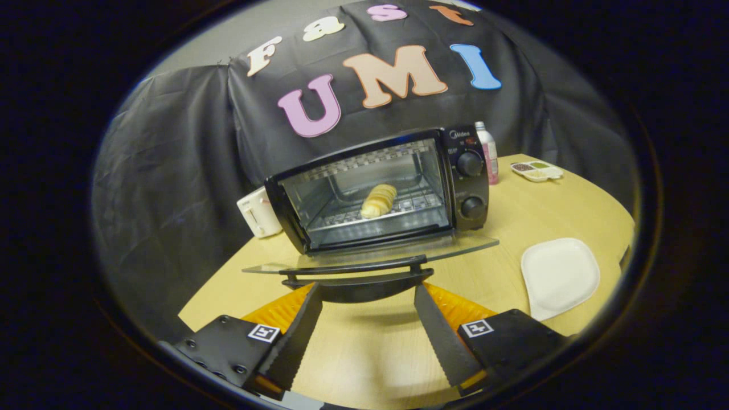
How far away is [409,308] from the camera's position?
196mm

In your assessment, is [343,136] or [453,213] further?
[343,136]

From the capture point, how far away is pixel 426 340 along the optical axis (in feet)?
0.474

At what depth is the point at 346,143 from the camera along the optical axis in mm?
722

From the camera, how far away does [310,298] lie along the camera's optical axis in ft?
0.371

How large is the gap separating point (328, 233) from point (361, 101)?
0.616 meters

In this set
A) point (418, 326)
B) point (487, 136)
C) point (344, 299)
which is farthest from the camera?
point (487, 136)

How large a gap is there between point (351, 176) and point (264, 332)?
449mm

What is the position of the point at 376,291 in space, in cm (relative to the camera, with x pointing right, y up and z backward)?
(0.5, -6.8, -12.7)

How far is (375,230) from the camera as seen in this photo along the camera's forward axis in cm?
33.1

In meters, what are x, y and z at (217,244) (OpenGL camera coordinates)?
(-0.704, -0.172, -0.641)

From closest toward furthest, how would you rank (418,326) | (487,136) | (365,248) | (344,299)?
1. (344,299)
2. (418,326)
3. (365,248)
4. (487,136)

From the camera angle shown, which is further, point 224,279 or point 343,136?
point 343,136

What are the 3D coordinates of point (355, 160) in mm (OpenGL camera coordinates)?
(-18, 82, -250)

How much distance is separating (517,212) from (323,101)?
806mm

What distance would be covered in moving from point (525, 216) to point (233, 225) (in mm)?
1090

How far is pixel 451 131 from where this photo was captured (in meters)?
0.208

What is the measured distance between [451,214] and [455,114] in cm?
58.3

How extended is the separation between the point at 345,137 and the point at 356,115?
0.115 meters

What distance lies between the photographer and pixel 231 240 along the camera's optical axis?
71.7 centimetres

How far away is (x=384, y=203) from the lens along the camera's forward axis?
0.978 feet

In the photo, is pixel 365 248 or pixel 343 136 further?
pixel 343 136

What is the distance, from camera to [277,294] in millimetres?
276
